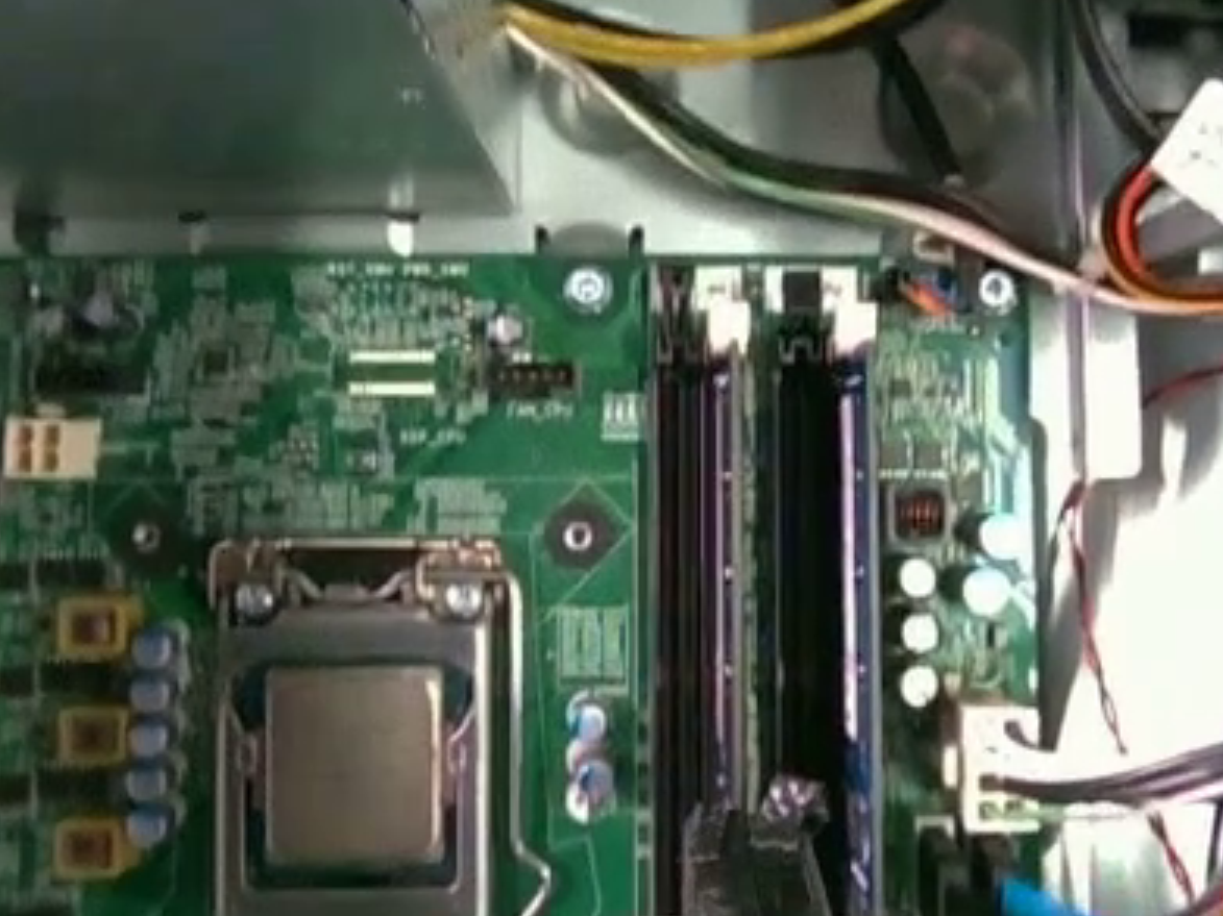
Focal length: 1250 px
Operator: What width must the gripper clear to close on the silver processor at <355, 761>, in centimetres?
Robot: 3.0cm
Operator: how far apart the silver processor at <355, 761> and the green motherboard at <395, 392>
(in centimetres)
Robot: 6.3cm
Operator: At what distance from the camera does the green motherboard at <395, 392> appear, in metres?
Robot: 0.218m
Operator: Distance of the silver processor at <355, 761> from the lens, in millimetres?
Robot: 207mm
